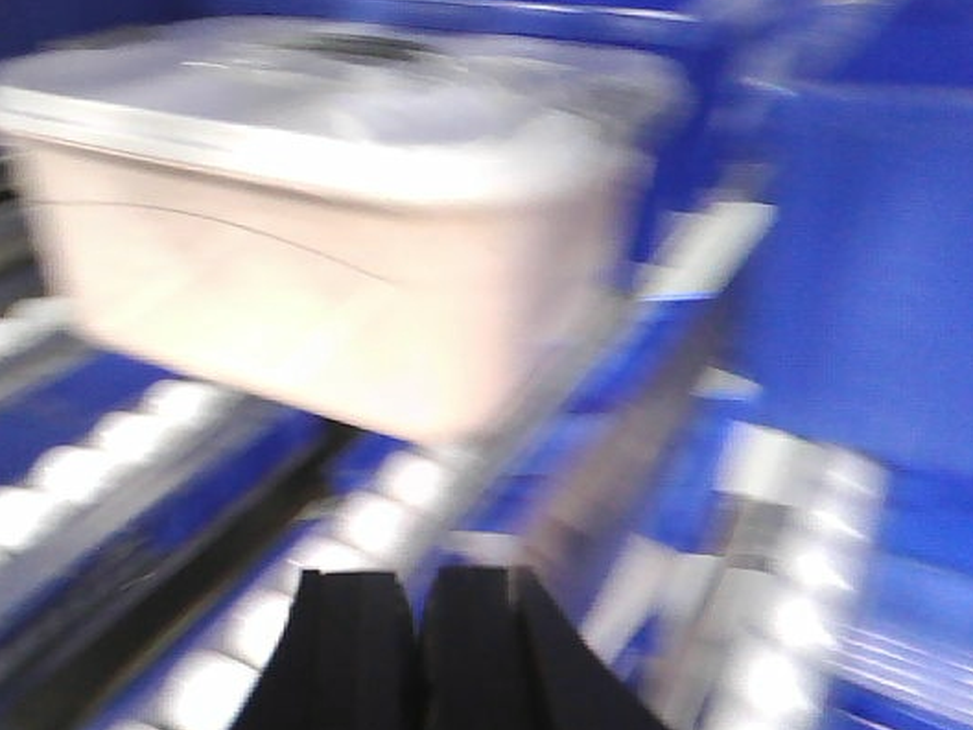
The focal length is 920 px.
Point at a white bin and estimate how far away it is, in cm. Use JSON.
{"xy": [354, 223], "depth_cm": 34.7}
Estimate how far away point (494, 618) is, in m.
0.101
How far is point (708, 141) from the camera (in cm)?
55.8
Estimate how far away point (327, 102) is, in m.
0.385
